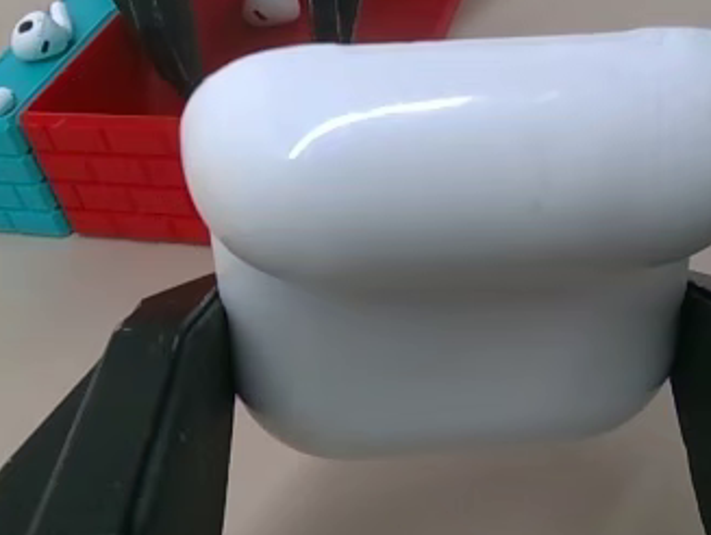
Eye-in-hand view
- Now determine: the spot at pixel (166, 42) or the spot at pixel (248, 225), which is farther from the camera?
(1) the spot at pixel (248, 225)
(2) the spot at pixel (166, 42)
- 2
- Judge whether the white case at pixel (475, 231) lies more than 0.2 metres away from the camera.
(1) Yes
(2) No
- 2
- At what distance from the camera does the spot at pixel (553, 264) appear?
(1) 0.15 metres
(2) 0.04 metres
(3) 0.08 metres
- 3
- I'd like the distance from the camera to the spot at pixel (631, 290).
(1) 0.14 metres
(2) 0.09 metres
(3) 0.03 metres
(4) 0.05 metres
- 2
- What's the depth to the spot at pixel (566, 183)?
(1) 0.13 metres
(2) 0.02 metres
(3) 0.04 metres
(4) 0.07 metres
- 4
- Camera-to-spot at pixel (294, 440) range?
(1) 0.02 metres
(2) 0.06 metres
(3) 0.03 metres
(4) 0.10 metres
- 4
